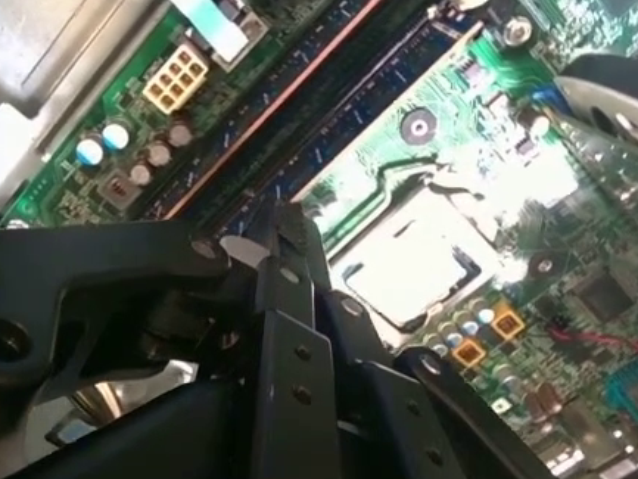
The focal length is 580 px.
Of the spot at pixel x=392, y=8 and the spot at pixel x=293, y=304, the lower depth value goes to the spot at pixel x=293, y=304.
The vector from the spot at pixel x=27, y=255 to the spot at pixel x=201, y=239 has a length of 3.9 cm.
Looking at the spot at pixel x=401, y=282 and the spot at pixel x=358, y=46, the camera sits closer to the spot at pixel x=358, y=46.
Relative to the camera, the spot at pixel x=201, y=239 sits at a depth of 11.5 cm.
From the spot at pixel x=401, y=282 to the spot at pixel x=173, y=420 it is 14.9 cm.
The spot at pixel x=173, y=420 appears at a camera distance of 7.4 cm.
